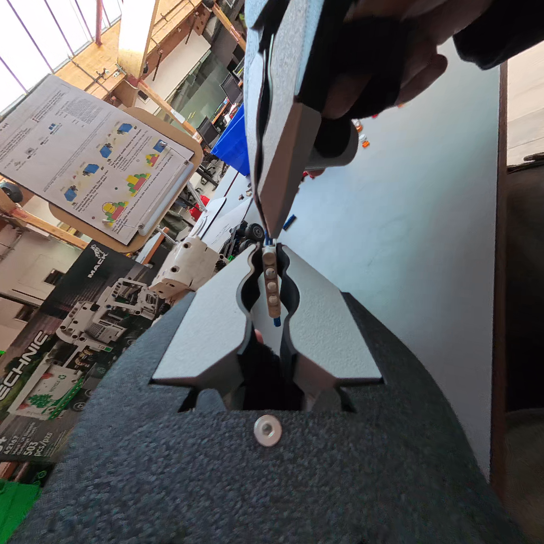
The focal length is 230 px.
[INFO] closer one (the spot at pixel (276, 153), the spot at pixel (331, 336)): spot at pixel (331, 336)
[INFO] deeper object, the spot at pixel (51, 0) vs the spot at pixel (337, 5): spot at pixel (51, 0)
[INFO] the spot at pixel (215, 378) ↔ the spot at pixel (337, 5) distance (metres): 0.132
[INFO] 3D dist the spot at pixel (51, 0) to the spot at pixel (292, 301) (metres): 7.788
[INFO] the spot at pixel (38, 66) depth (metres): 4.590
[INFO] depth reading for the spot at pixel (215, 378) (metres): 0.065
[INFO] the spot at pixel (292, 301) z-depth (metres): 0.101
